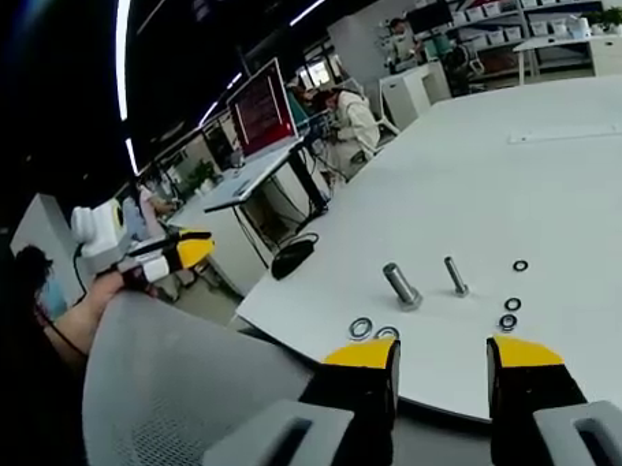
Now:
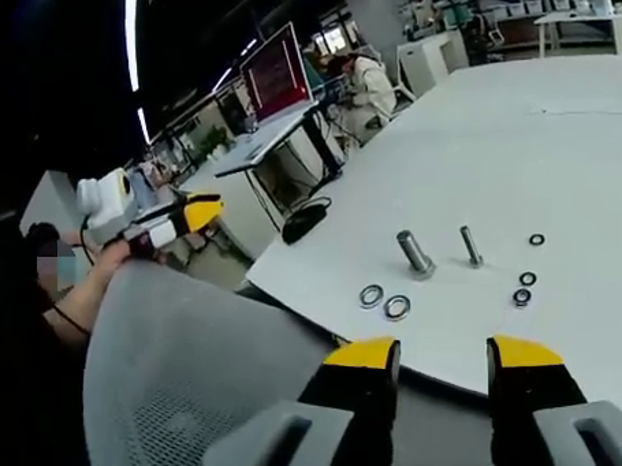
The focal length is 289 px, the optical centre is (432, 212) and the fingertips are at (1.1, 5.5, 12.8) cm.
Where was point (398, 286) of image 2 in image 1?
[386, 318]
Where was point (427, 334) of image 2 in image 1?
[417, 363]
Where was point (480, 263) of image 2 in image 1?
[465, 291]
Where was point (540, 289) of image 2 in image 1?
[525, 313]
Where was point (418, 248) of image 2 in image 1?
[405, 280]
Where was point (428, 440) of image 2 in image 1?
[425, 465]
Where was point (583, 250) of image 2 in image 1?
[566, 272]
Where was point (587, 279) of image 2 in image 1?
[572, 299]
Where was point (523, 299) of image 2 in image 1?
[508, 324]
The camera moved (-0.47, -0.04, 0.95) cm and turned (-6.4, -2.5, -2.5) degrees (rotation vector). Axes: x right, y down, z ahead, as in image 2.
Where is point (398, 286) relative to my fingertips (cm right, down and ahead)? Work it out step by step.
Same point in image 1: (386, 318)
Lens distortion: small
Corrected for the turn = (386, 318) rotated by (6.4, 2.5, 2.5) degrees = (396, 280)
Shift in y = 280 - 286 = -6 px, too small to triangulate
Depth ≈ 36.4 cm
Right of the camera ≈ -4.4 cm
Down from the camera ≈ 9.6 cm
From the fingertips = (right, down, depth) - fingertips = (-4.4, 9.6, 36.4) - (1.1, 5.5, 12.8) = (-5.5, 4.1, 23.6) cm
Is that point where the fingertips would close? no
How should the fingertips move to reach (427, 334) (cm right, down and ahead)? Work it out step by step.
Same point in image 1: (417, 363)
Lens distortion: too large to triangulate
Depth ≈ 29.6 cm
Right of the camera ≈ -0.6 cm
Down from the camera ≈ 13.3 cm
From the fingertips = (right, down, depth) - fingertips = (-0.6, 13.3, 29.6) - (1.1, 5.5, 12.8) = (-1.7, 7.8, 16.8) cm
Is that point where the fingertips would close? no
